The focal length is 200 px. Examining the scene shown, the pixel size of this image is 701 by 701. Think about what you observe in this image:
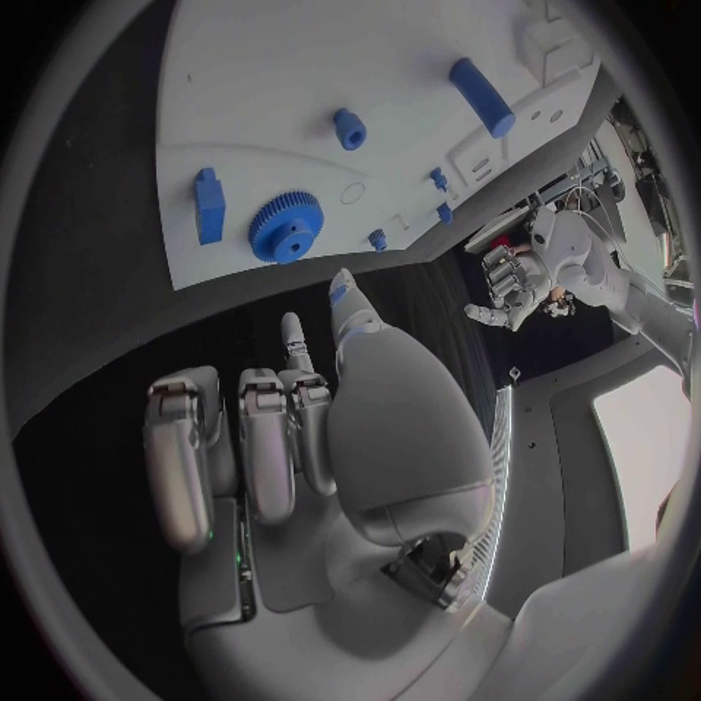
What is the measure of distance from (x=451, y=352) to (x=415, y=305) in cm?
49.2

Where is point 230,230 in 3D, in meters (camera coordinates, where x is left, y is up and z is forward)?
(0.080, 0.067, 0.112)

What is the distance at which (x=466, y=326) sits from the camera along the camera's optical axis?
71.42 inches

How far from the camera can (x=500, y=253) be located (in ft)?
0.793

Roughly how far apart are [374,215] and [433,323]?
1093 millimetres

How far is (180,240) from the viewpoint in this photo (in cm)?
9.0

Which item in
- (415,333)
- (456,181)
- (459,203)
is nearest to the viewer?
(456,181)

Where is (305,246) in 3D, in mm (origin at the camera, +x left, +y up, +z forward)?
(32, 68, 148)

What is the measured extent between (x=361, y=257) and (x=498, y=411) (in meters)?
2.945

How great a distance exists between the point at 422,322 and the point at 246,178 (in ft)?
3.577

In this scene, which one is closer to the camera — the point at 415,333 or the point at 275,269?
the point at 275,269

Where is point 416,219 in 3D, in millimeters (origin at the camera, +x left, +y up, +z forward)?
(-110, 160, 263)

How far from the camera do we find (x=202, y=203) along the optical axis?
0.206ft

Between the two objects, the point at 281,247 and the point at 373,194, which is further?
the point at 373,194

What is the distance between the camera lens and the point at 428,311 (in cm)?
115.3

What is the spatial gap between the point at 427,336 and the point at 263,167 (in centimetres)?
109.6

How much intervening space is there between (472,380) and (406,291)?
108.2 cm

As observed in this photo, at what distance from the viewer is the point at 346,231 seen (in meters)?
0.208

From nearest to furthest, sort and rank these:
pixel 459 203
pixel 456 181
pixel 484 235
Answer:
pixel 456 181 → pixel 459 203 → pixel 484 235

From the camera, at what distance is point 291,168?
0.096 m

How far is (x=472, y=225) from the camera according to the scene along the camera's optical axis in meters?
0.457

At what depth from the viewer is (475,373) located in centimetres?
167.3
